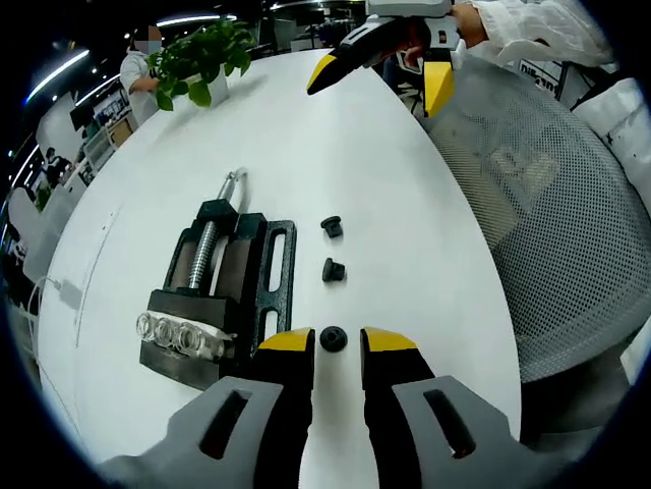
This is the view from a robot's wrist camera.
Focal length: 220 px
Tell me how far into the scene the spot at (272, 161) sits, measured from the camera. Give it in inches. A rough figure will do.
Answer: 10
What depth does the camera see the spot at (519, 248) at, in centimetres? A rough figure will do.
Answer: 15
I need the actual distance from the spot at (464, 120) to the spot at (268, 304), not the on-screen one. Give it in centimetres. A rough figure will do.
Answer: 33
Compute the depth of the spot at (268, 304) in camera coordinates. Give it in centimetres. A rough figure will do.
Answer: 15
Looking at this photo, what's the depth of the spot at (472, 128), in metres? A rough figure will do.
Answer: 0.22
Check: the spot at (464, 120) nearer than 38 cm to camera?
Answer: Yes.
